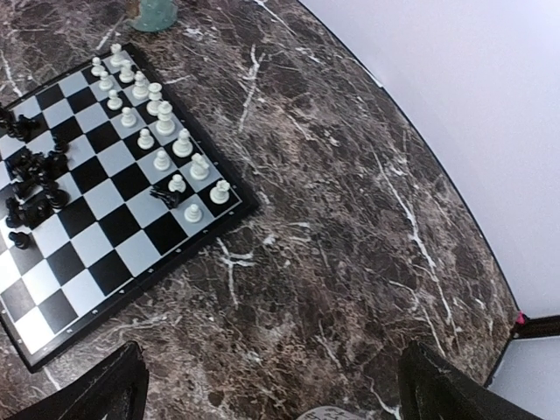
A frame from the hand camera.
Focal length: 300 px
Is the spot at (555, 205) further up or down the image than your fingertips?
The spot at (555, 205) is further up in the image.
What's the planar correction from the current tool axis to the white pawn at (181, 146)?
Slide 9.1 centimetres left and 2.2 centimetres up.
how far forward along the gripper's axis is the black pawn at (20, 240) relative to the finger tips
11.3 centimetres along the approach axis.
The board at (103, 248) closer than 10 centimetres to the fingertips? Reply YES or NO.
NO
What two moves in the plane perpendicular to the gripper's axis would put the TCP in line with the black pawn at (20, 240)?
The gripper should go 23.2 centimetres left and 2.7 centimetres down.
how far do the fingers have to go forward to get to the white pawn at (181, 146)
About 22.1 centimetres.
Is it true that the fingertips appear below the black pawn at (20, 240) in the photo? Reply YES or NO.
YES.
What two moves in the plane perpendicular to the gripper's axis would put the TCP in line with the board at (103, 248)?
The alignment correction needed for the board at (103, 248) in the gripper's frame is 15.3 centimetres left and 4.8 centimetres down.
